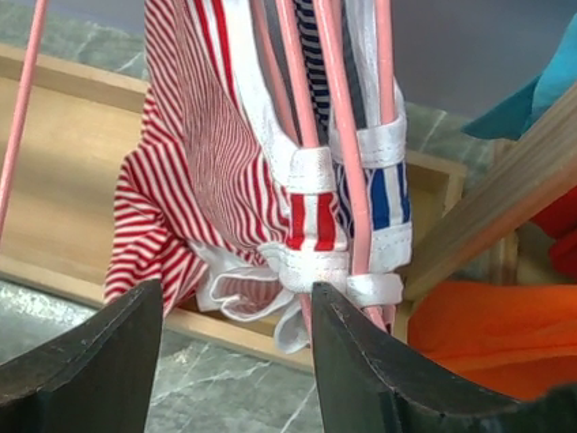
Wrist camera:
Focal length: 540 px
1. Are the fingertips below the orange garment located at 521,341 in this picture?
no
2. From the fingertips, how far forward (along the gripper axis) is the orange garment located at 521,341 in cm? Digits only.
3.2
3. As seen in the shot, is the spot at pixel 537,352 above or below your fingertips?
below
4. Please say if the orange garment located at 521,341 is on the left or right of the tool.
right
